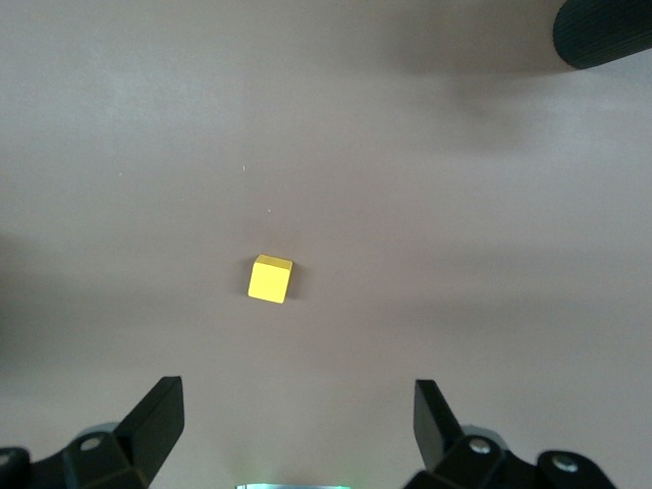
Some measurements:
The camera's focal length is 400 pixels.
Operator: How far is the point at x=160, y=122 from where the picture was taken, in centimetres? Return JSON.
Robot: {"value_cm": 53.4}
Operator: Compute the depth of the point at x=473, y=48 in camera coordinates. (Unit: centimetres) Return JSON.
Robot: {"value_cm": 51.7}
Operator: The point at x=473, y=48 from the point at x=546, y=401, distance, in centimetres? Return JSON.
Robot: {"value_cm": 55.0}
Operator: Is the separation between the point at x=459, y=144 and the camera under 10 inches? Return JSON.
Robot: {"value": false}
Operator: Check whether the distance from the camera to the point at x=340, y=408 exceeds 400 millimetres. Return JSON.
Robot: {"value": true}
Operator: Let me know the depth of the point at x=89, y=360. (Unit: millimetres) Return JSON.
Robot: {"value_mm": 610}
